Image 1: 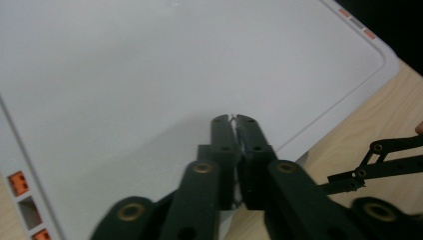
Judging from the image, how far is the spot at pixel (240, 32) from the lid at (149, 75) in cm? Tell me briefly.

roughly 7.2 centimeters

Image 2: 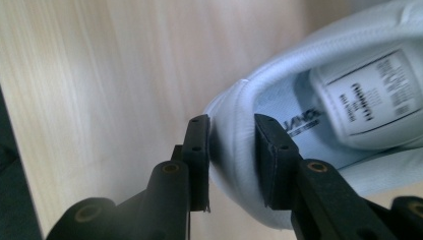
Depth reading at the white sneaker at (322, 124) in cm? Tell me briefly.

Around 16.3 centimeters.

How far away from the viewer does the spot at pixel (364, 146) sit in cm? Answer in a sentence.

The depth is 14.9 centimeters.

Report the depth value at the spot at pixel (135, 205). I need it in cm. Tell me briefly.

About 6.2 centimeters from the camera.

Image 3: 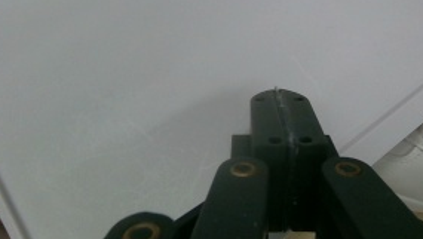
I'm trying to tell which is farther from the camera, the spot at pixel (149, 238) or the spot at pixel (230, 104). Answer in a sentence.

The spot at pixel (230, 104) is the more distant one.

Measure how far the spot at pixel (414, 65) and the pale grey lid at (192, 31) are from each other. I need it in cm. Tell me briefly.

About 9.1 centimeters apart.

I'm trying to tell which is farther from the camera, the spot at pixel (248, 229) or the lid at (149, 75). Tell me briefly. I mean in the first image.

The spot at pixel (248, 229), by depth.

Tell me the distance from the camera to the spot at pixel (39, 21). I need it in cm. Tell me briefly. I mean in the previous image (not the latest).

Maybe 18.9 centimeters.

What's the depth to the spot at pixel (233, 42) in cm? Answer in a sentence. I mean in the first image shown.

The camera is 15.0 centimeters from the spot at pixel (233, 42).

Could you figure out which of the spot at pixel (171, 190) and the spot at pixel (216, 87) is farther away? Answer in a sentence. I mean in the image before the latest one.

The spot at pixel (216, 87) sits farther back.

